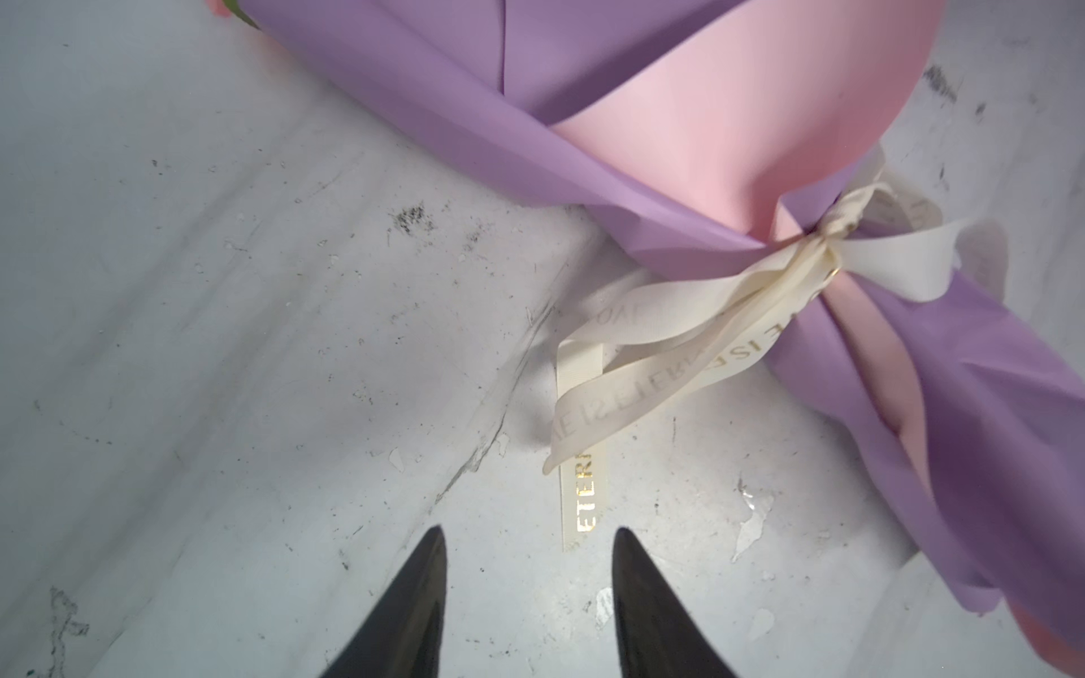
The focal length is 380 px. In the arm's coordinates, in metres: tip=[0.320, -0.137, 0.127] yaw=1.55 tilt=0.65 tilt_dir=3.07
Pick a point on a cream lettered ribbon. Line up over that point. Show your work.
Cream lettered ribbon: pixel (646, 387)
Going straight down, the gripper lands at: (519, 477)
Offset right in the image ≈ 0.053 m
Offset up in the image ≈ 0.041 m
Image right, in the arm's axes = (cos(yaw), sin(yaw)) = (cos(1.55), sin(1.55)) = (0.021, 1.000)
Image up, in the arm's axes = (-sin(yaw), cos(yaw)) = (-1.000, 0.021)
Move = offset right * image right + offset up * image up = 0.053 * (0.021, 1.000) + 0.041 * (-1.000, 0.021) = (-0.040, 0.054) m
New position = tip + move = (0.320, -0.137) + (-0.040, 0.054) = (0.280, -0.083) m
Length of the move = sqrt((-0.040)^2 + 0.054^2) = 0.067 m
Lined up before moving (within 0.02 m)? 0.067 >= 0.02, so no
